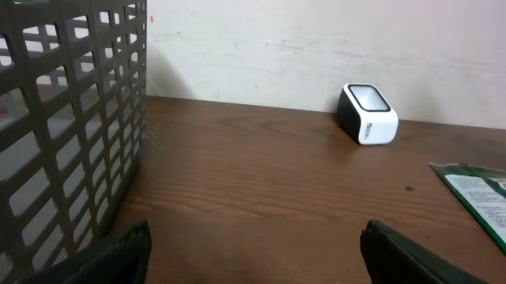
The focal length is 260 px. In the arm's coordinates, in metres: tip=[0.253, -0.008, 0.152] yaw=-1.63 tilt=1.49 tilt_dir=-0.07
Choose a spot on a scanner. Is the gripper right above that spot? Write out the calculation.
Scanner: pixel (369, 114)
Going straight down, the gripper lands: below the image
Gap right in the image ≈ 0.228 m
Gap up in the image ≈ 0.376 m
Image right, in the arm's axes = (cos(yaw), sin(yaw)) = (cos(-1.63), sin(-1.63)) = (-0.059, -0.998)
Image up, in the arm's axes = (-sin(yaw), cos(yaw)) = (0.998, -0.059)
Move = gap right × image right + gap up × image up = 0.228 × (-0.059, -0.998) + 0.376 × (0.998, -0.059) = (0.362, -0.250) m
New position = tip + move = (0.253, -0.008) + (0.362, -0.250) = (0.615, -0.258) m
Distance to move = √(0.362² + (-0.250)²) = 0.440 m
Lined up (within 0.02 m)? 0.440 ≥ 0.02, so no
